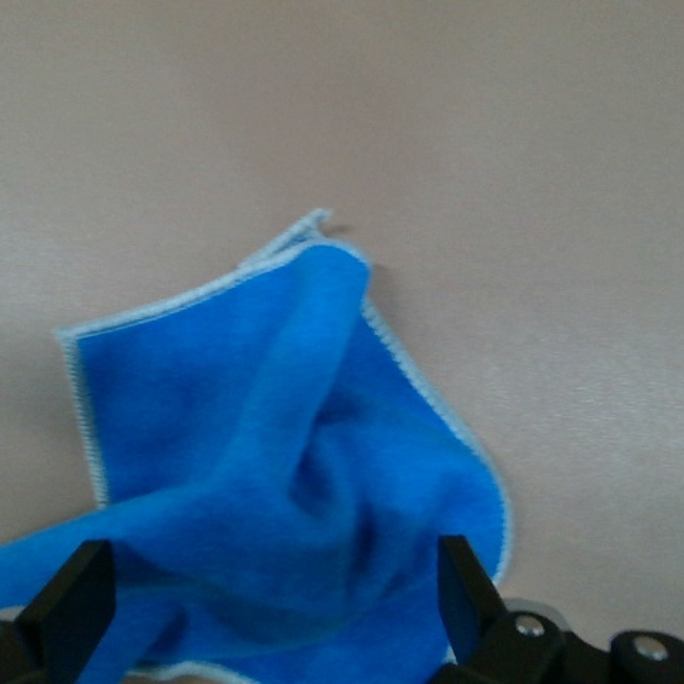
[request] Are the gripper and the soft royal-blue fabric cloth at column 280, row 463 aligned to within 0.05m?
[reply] Yes.
